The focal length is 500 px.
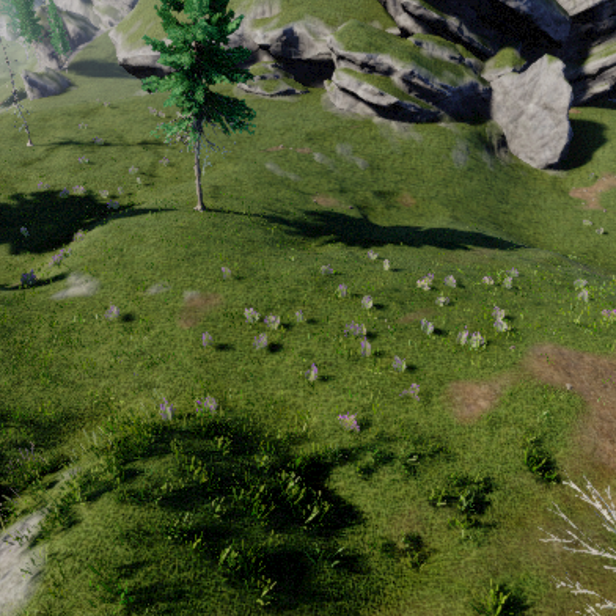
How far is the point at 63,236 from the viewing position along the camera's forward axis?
28039mm

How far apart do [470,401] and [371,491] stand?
15.7ft

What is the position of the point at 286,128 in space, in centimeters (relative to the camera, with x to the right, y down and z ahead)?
(-167, -1500, 4264)

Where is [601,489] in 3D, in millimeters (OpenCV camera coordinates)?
(8252, 5104, 13716)

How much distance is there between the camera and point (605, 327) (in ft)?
64.8

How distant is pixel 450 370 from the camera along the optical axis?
17713 mm

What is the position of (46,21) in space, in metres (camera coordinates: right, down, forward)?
(-38.95, -42.79, 77.89)

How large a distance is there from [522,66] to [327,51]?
18650 millimetres

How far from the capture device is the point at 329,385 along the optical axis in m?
16.9

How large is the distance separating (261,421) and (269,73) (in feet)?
140

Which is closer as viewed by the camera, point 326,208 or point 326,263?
point 326,263

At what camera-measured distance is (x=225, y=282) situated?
2242 centimetres

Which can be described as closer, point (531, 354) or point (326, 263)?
point (531, 354)

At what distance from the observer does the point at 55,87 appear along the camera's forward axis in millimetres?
69671

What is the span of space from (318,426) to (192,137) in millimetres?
16270

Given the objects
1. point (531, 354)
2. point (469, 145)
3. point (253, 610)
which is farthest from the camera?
point (469, 145)

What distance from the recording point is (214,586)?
34.1 ft

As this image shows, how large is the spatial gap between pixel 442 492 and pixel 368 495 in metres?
2.00

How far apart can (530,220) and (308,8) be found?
3013 centimetres

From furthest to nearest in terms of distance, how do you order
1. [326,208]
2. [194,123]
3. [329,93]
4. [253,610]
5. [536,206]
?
[329,93]
[536,206]
[326,208]
[194,123]
[253,610]

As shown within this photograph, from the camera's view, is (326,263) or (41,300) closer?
(41,300)

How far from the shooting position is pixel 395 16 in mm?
49228

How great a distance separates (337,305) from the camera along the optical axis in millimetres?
21688
